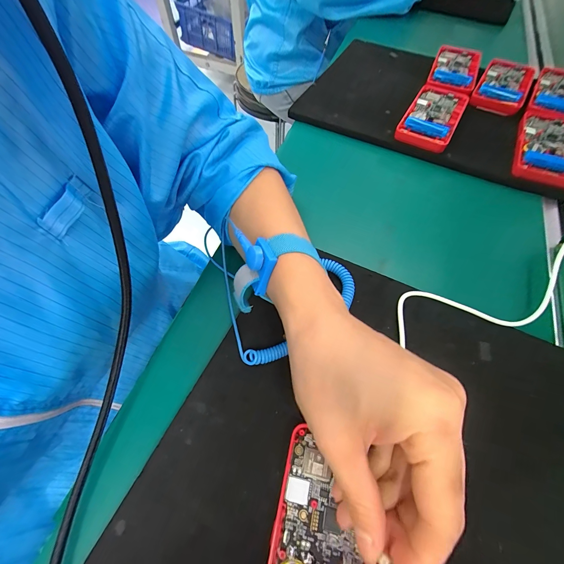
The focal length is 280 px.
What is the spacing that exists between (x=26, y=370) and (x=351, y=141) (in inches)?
15.37

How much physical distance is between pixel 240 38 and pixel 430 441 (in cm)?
191.9

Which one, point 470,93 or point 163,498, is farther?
point 470,93

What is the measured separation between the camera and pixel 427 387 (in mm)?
112

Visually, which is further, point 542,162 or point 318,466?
point 542,162

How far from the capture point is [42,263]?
0.470 feet

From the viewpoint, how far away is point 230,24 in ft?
4.95

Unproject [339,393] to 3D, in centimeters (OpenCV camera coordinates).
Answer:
(2.5, 4.9, 12.5)

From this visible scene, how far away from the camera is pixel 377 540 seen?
0.408ft

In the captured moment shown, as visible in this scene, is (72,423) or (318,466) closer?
(318,466)

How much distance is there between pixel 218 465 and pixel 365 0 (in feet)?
2.59

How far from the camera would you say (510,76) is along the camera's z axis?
1.345ft

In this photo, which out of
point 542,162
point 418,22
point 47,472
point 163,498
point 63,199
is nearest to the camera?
point 63,199

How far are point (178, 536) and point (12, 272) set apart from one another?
17.2cm

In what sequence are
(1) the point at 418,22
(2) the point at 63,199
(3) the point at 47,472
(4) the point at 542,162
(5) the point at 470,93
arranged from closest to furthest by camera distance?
1. (2) the point at 63,199
2. (3) the point at 47,472
3. (4) the point at 542,162
4. (5) the point at 470,93
5. (1) the point at 418,22

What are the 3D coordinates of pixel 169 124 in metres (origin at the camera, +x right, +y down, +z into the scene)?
(-0.077, -0.108, 0.194)

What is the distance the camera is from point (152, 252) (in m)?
0.22

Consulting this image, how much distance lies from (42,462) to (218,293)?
189 millimetres

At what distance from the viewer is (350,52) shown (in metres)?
0.50

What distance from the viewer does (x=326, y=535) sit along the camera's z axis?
16.0cm

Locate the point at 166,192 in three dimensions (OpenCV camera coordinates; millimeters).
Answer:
(-86, -67, 212)

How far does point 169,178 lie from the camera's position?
0.21m

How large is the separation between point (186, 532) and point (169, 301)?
9.14 inches
